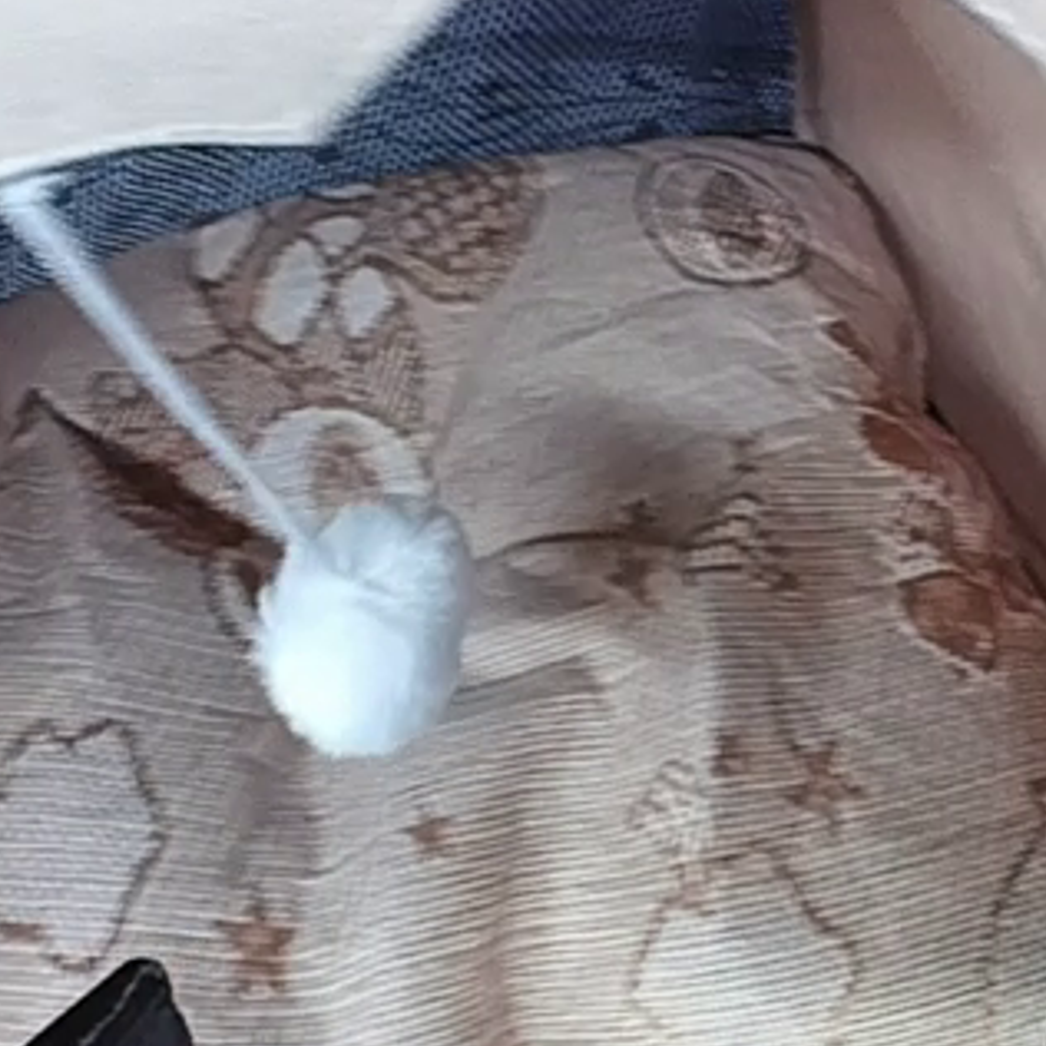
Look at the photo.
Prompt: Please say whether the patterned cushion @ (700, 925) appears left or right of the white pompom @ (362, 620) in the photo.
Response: right

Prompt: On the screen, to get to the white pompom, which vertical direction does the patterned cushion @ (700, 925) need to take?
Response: up

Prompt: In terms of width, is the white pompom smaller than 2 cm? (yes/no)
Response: no

